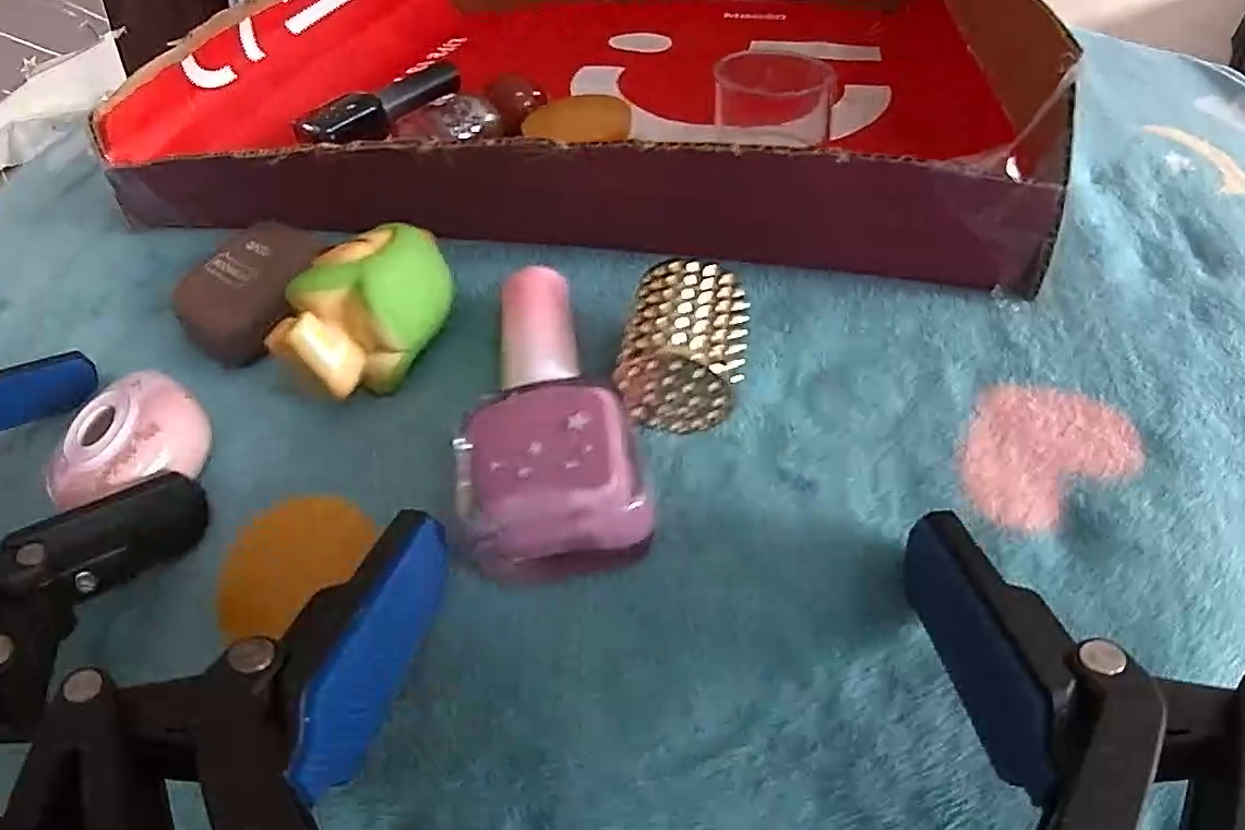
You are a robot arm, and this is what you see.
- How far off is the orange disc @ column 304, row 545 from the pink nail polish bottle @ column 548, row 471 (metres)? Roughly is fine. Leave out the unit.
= 0.05
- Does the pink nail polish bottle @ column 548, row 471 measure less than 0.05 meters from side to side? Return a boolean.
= True
